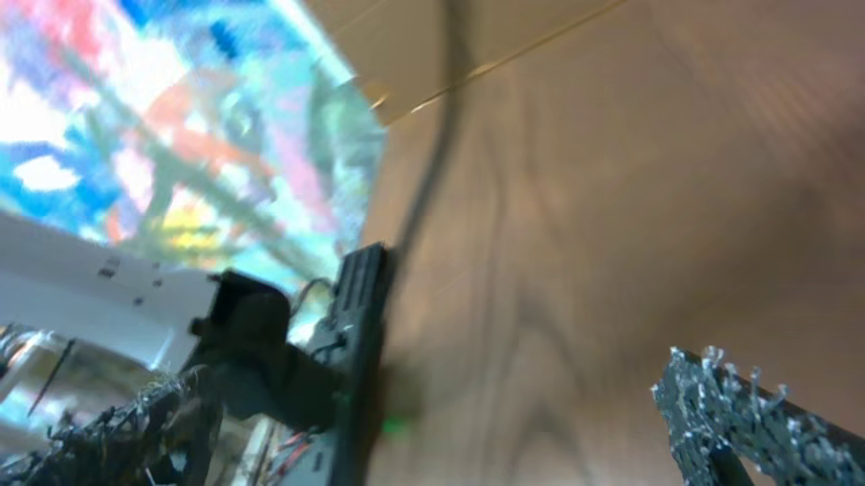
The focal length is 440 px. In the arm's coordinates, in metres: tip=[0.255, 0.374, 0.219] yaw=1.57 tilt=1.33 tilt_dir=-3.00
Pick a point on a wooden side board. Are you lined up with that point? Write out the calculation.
Wooden side board: pixel (644, 223)
Going straight down, the gripper lands: below the image
Error right in the image: about 0.085 m
Error up in the image: about 0.242 m
Image right, in the arm's axes = (cos(yaw), sin(yaw)) = (cos(1.57), sin(1.57)) = (0.001, 1.000)
Image up, in the arm's axes = (-sin(yaw), cos(yaw)) = (-1.000, 0.001)
Move = error right * image right + error up * image up = 0.085 * (0.001, 1.000) + 0.242 * (-1.000, 0.001) = (-0.242, 0.085) m
Target = tip + move = (0.255, 0.374) + (-0.242, 0.085) = (0.013, 0.459) m
Distance to move = sqrt((-0.242)^2 + 0.085^2) = 0.256 m
Lined up (within 0.02 m)? 0.256 >= 0.02, so no
